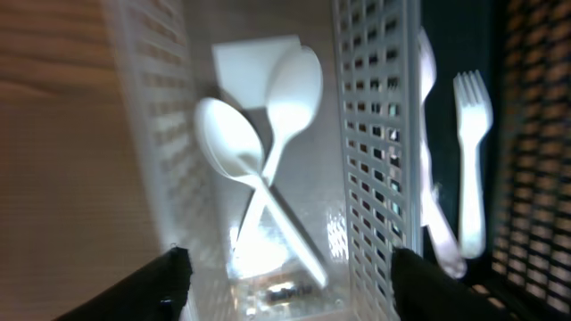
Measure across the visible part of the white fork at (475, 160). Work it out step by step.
Real span ≈ 15.5 cm
Endpoints: (472, 72), (479, 255)
Apparent span = √((479 - 472)² + (255 - 72)²) = 183 px
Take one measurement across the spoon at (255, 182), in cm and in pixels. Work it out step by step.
Real span ≈ 18.5 cm
Endpoints: (201, 101), (324, 286)
Apparent span = √((324 - 201)² + (286 - 101)²) = 222 px
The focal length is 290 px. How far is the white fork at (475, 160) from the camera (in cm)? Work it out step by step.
Depth = focal length · real span / apparent span = 290 · 15.5 / 183 = 24.6 cm
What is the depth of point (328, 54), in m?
0.21
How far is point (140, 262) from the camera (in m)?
0.23
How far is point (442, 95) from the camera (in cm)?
22.7
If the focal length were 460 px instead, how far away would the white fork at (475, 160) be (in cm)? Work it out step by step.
Depth = focal length · real span / apparent span = 460 · 15.5 / 183 = 39.0 cm
